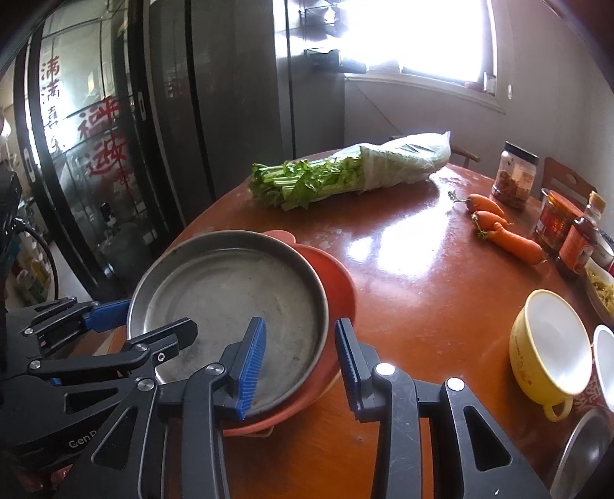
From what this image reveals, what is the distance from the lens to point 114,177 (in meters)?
1.029

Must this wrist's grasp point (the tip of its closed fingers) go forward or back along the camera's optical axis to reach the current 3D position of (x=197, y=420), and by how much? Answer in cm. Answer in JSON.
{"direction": "back", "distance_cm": 7.7}

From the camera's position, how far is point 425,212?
1.077 ft

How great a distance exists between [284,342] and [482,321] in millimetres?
192

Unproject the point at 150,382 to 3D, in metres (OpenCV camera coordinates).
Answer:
(-0.054, 0.043, 0.064)

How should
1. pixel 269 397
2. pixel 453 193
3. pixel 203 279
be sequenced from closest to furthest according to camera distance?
pixel 269 397 → pixel 203 279 → pixel 453 193

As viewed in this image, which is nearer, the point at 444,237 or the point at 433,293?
the point at 433,293

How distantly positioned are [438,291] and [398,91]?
126.9 centimetres

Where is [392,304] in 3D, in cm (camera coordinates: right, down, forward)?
(8.1, 3.8, 20.3)

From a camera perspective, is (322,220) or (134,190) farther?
(134,190)

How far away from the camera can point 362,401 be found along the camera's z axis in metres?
0.067

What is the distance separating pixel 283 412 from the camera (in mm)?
102

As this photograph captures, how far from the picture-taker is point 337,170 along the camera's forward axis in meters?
0.307

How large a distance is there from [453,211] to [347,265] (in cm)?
24.3

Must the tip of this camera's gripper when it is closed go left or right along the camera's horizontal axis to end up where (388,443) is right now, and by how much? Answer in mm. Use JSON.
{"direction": "right", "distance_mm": 21}

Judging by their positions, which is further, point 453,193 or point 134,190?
point 134,190

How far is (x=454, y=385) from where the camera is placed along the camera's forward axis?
2.46 inches

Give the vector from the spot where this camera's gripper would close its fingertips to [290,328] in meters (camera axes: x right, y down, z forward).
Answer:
(-0.009, 0.004, 0.015)

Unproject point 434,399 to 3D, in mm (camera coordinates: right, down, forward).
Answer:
(46, 47, 63)

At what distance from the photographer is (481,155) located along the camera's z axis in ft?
3.049

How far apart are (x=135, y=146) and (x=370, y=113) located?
1420 millimetres

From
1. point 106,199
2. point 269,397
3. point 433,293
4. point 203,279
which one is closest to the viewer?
point 269,397

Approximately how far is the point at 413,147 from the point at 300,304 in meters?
0.394

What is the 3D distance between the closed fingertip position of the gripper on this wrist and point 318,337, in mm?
11

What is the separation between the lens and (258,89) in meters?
0.682

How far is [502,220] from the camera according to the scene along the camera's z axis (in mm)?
275

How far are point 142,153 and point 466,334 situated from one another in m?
1.667
